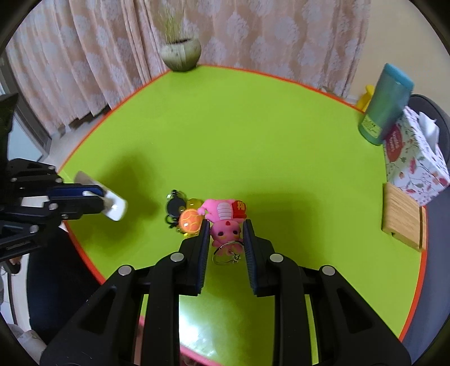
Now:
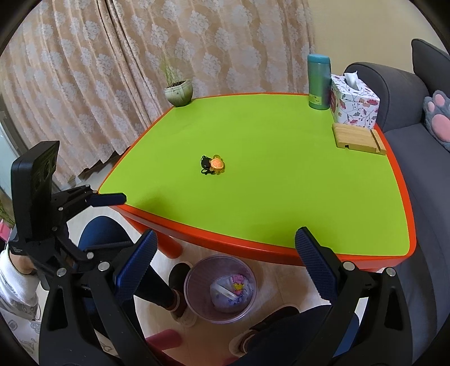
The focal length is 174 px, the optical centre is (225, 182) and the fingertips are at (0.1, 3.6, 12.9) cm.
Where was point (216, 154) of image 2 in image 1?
[195, 199]
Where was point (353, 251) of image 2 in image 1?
out of view
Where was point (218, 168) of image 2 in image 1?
[191, 231]
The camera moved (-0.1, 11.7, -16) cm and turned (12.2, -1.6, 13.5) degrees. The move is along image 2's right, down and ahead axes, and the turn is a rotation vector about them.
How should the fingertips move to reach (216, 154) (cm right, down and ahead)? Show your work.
In image 1: (195, 199)
Lens distortion: small
With the camera's turn undone = (195, 199) rotated by (-12.2, 1.6, -13.5) degrees = (208, 244)
Parallax in y = 244 - 154 = 90 px
Pixels from centre = 244 - 182 = 62 px
Depth = (focal length * move down - pixels from centre * move ahead) / parallax = (174 * 11.7 - 62 * (-16)) / 90 = (2035.8 - (-992)) / 90 = 3027.8 / 90 = 33.6 cm
Right of the camera = (x - centre x) * depth / focal length = (216 - 225) * 33.6 / 174 = -1.7 cm
Down from the camera = (y - centre y) * depth / focal length = (154 - 182) * 33.6 / 174 = -5.4 cm
Offset = (right, down, depth) - fingertips = (-1.7, -5.4, 33.6) - (0.1, 3.6, 12.9) = (-1.8, -9.0, 20.7) cm
Is that point where the fingertips would close? no
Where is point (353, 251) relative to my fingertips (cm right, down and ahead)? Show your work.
In image 1: out of view, so can't triangulate
Depth ≈ 17.1 cm
Right of the camera ≈ 17.2 cm
Down from the camera ≈ 9.3 cm
Offset = (right, down, depth) - fingertips = (17.2, 9.3, 17.1) - (0.1, 3.6, 12.9) = (17.1, 5.7, 4.2) cm
Is that point where the fingertips would close? no
